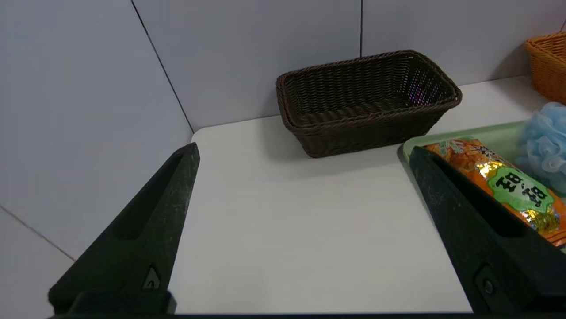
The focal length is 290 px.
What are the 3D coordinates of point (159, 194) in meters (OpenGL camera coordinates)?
(-0.038, -0.010, -0.088)

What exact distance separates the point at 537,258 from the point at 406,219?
0.377 metres

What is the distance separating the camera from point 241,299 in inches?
14.86

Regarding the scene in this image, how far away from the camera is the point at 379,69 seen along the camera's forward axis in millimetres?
584

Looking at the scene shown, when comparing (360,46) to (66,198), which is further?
(360,46)

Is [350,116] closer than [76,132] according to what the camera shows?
No

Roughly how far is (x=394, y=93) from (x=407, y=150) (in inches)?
6.71

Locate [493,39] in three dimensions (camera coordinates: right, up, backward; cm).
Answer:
(42.9, 24.7, -57.3)

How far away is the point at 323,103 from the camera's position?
62.7cm

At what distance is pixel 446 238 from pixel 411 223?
1.147 feet

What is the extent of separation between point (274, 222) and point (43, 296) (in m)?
0.287

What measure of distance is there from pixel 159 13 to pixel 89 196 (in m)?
0.349

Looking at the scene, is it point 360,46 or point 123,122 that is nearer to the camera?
point 123,122

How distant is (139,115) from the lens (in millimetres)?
465

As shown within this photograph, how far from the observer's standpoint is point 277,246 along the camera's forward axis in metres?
0.424

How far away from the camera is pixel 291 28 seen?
536 millimetres

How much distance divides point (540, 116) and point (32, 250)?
62.2cm

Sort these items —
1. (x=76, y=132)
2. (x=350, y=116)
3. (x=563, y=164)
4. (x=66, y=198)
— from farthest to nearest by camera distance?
(x=350, y=116) → (x=563, y=164) → (x=76, y=132) → (x=66, y=198)

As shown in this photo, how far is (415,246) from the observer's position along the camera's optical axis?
387 millimetres

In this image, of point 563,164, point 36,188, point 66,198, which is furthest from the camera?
point 563,164

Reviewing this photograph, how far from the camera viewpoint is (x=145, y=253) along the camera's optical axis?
0.072 m

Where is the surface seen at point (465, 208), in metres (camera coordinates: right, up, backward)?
(0.055, -0.014, -0.085)

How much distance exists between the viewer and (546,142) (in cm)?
37.9
